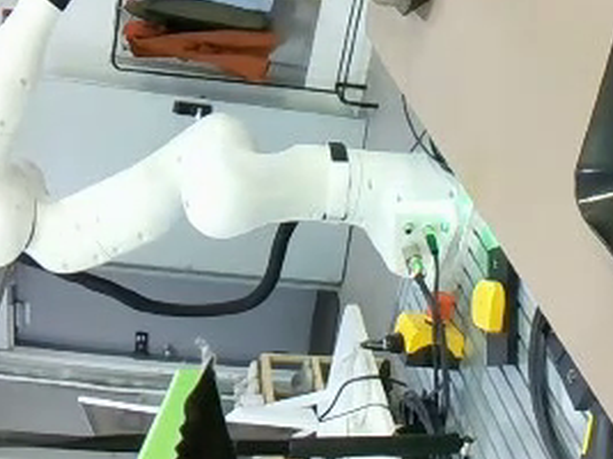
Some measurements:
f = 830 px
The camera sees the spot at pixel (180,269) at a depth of 493cm.
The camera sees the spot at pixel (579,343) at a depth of 54cm.
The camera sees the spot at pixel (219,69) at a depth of 455cm.
